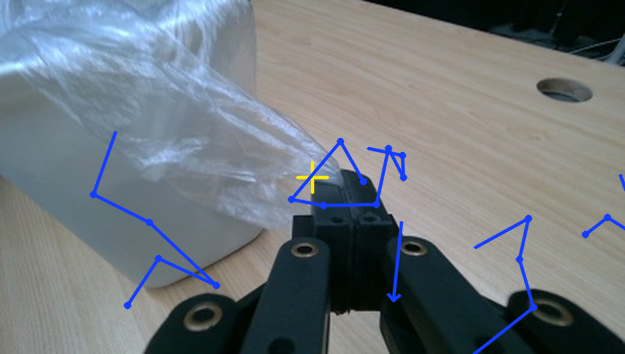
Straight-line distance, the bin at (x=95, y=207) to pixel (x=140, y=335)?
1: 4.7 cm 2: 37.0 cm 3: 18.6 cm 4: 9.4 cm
4

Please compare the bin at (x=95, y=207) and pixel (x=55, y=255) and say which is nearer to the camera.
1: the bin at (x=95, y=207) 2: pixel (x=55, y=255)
1

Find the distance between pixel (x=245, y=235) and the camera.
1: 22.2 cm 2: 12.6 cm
1

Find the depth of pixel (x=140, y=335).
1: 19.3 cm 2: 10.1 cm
1

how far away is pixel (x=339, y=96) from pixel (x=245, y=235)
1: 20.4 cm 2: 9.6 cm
1

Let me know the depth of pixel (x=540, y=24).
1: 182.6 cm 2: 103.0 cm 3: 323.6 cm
1

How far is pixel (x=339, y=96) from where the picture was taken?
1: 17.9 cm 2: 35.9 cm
2

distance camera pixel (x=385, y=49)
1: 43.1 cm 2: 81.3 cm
1

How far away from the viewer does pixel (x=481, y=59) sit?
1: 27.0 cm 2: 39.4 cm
2

